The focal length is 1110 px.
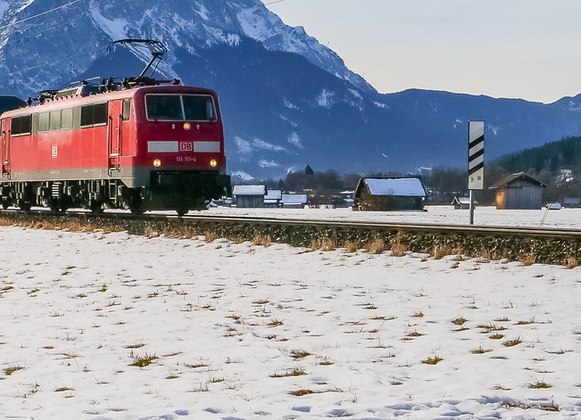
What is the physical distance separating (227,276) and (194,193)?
45.7ft

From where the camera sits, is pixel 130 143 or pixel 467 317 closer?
pixel 467 317

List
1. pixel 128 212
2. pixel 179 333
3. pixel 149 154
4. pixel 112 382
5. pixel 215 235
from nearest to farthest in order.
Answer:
1. pixel 112 382
2. pixel 179 333
3. pixel 215 235
4. pixel 149 154
5. pixel 128 212

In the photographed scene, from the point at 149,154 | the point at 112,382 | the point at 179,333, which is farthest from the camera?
the point at 149,154

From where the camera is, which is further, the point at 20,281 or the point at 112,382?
the point at 20,281

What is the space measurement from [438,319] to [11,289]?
25.8ft

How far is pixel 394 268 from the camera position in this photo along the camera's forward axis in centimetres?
1998

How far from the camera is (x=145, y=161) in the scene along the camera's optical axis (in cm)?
3239

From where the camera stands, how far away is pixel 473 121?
26615 millimetres

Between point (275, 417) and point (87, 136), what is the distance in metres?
26.8

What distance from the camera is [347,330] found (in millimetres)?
13774

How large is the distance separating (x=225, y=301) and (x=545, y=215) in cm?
5108

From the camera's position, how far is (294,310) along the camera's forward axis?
607 inches

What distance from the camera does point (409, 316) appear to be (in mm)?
14657

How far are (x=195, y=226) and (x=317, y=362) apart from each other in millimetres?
17530

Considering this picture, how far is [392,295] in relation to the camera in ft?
54.4

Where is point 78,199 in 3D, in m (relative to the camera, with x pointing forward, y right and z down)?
(37.13, -7.21, -0.35)

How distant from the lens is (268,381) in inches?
431

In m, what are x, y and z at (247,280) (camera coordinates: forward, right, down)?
(18.99, -0.74, 1.20)

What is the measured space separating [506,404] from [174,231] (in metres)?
19.3

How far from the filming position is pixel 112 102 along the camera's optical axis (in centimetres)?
3364

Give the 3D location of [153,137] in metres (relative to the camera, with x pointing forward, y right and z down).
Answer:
(32.31, -4.05, -2.12)

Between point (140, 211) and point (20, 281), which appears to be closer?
point (20, 281)
